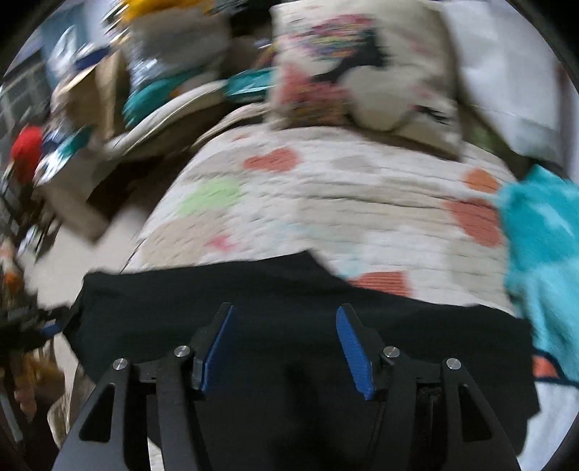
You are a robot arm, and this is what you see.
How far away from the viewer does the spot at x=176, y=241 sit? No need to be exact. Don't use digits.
twenty-six centimetres
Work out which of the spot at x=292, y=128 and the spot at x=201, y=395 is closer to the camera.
the spot at x=201, y=395
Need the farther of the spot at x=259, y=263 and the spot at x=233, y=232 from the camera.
the spot at x=233, y=232
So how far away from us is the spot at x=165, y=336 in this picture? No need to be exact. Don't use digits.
seventeen centimetres
